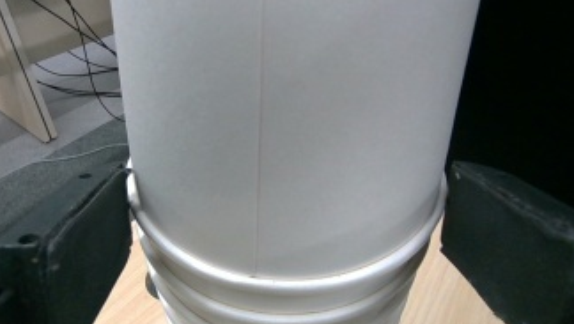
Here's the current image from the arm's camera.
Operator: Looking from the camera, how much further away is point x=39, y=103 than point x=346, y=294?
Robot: 131 cm.
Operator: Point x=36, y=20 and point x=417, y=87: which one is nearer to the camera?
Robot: Point x=417, y=87.
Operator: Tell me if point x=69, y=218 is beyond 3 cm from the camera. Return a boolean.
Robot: True
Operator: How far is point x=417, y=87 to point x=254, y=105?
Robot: 3 cm.
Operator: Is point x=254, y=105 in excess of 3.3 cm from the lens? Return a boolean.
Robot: True
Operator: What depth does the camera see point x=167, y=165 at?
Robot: 7 cm.
